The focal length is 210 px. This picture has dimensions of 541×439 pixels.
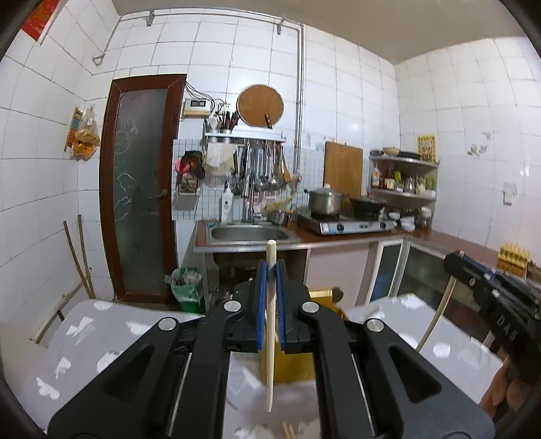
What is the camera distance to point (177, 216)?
143.7 cm

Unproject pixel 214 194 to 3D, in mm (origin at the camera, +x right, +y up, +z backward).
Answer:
(-409, 152, -1485)

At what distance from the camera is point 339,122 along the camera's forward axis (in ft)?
5.554

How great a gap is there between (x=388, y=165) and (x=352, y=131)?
0.487m

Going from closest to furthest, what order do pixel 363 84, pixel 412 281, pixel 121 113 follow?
pixel 121 113
pixel 412 281
pixel 363 84

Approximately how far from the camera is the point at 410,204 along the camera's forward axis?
6.009 feet

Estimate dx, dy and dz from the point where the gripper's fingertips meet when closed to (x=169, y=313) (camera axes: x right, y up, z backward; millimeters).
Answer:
(-261, -219, -321)

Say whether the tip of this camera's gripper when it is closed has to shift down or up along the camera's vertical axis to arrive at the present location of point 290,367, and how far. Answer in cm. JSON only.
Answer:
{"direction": "down", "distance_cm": 22.1}

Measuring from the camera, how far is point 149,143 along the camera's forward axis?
128.4 cm

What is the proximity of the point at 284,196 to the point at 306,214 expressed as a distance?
0.825 feet

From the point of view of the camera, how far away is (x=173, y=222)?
143.5cm

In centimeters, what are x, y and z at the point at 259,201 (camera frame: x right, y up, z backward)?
(-8.0, 10.2, -155.3)

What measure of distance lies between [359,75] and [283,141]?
1.240 meters

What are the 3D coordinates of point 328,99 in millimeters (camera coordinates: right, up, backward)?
(515, 1035, -1620)

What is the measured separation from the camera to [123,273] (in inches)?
54.78

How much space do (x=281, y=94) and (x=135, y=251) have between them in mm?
1724

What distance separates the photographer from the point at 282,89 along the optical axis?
58.50 inches

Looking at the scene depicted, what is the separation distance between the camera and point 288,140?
1.579 metres

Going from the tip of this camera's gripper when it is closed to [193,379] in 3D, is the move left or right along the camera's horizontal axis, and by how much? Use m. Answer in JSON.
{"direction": "left", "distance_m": 0.021}

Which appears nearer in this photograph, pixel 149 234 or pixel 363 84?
pixel 149 234

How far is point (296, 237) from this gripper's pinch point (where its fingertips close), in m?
1.106

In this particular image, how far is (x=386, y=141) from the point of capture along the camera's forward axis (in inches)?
75.11

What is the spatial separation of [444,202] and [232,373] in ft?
7.009

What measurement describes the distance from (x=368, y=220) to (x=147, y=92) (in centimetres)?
193.6

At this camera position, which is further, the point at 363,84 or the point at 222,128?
the point at 363,84

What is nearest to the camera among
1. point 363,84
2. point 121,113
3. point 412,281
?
point 121,113

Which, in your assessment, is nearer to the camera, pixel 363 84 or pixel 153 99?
pixel 153 99
